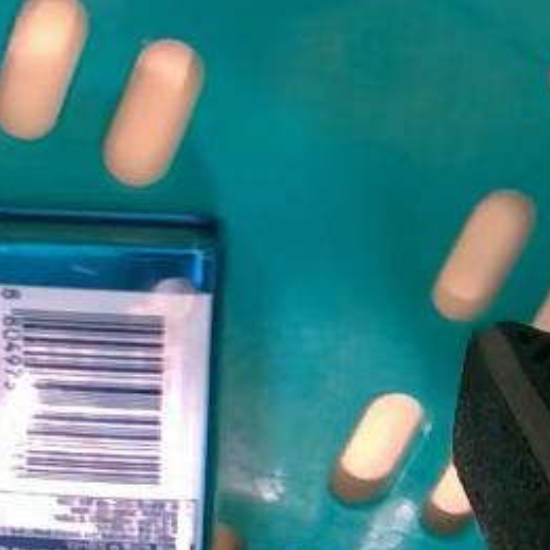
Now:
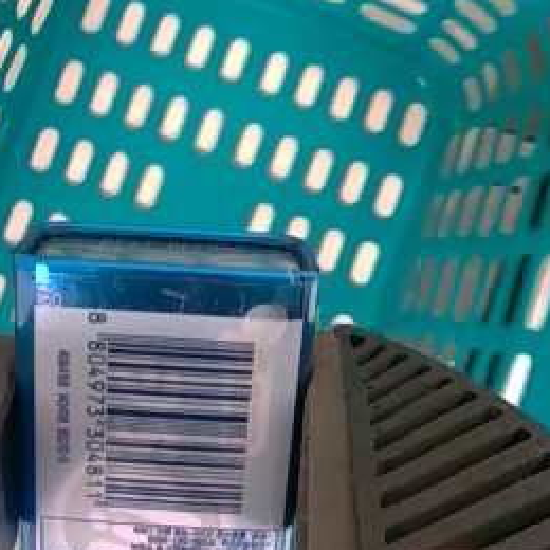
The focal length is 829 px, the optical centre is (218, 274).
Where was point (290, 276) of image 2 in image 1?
moved
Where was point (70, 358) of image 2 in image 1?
moved
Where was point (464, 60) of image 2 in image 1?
out of view
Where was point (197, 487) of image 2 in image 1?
moved
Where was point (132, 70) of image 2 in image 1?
out of view
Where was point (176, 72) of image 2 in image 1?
out of view
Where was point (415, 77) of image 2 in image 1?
out of view
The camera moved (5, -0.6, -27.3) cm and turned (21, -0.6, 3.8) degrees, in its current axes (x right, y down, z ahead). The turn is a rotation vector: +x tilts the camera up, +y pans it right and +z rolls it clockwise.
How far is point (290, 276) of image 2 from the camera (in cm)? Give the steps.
Same point in image 1: it moved, so can't triangulate
Depth by eye ≈ 10.7 cm
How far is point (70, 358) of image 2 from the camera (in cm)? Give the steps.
Same point in image 1: it moved, so can't triangulate
Depth by eye ≈ 11.0 cm
